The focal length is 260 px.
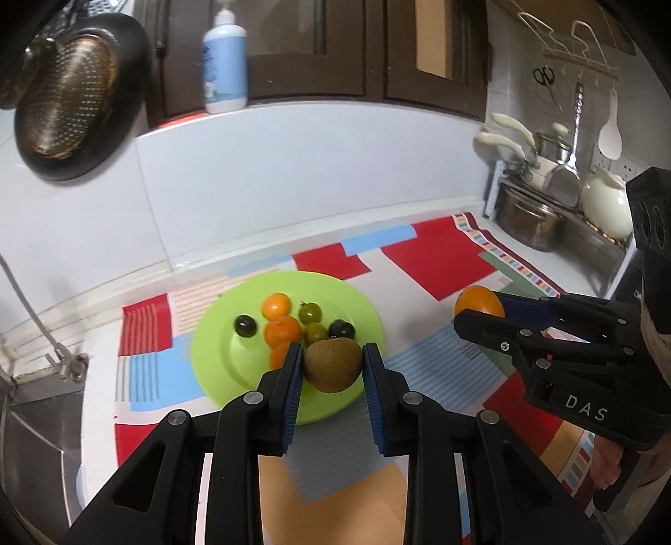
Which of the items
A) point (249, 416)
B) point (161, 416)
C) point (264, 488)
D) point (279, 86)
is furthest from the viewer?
point (279, 86)

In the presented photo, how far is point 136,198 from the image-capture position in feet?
0.827

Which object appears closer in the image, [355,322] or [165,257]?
[355,322]

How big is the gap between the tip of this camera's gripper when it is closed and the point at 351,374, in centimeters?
2.5

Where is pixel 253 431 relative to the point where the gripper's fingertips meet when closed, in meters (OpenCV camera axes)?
(-0.024, 0.011, -0.063)

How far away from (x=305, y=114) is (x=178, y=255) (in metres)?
0.271

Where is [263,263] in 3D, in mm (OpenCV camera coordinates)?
(-104, -32, 381)

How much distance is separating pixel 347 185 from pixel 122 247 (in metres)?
0.362

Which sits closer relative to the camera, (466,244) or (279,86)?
(279,86)

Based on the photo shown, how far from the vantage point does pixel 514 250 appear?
0.461 meters

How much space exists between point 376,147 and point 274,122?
174 mm

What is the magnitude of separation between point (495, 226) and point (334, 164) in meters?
0.458

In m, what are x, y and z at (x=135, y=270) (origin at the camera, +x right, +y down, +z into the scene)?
(-0.297, -0.022, 0.304)

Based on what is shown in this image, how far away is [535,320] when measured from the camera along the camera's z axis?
0.127m

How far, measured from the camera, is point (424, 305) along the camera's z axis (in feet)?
1.106

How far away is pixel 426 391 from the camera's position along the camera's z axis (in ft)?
0.778

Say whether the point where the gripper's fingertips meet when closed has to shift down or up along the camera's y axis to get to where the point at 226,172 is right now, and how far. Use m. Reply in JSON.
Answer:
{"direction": "up", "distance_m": 0.184}

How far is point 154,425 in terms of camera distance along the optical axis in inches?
7.52

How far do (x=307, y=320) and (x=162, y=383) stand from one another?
0.191 meters

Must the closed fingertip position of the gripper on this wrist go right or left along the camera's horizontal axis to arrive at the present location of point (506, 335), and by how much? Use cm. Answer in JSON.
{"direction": "right", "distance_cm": 9.2}

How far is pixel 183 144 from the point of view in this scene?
24.8 centimetres

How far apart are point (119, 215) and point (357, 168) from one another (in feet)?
1.198

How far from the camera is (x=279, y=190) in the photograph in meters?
0.350

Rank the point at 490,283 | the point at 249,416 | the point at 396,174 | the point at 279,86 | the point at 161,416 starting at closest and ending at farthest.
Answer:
the point at 249,416 → the point at 161,416 → the point at 279,86 → the point at 490,283 → the point at 396,174

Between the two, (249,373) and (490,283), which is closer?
(249,373)

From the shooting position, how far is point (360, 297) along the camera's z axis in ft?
1.057

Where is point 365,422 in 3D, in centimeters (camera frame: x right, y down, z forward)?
(3.1, 12.9, 21.5)
